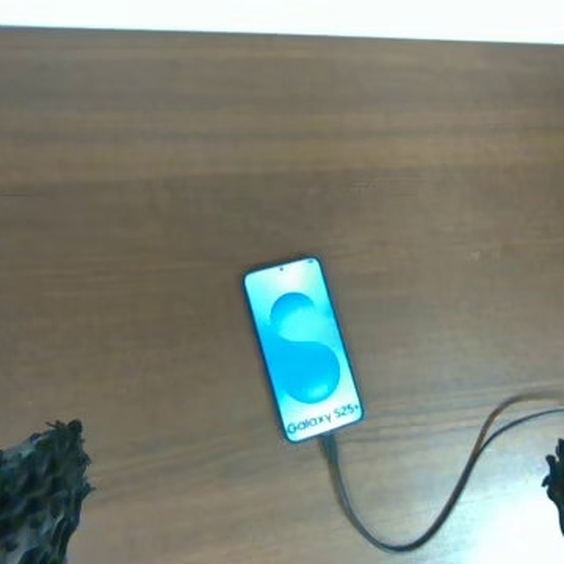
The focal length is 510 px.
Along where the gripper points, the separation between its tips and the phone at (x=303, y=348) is 12.6 inches.
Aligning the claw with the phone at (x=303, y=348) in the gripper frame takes 0.9 inches left and 7.3 inches down.
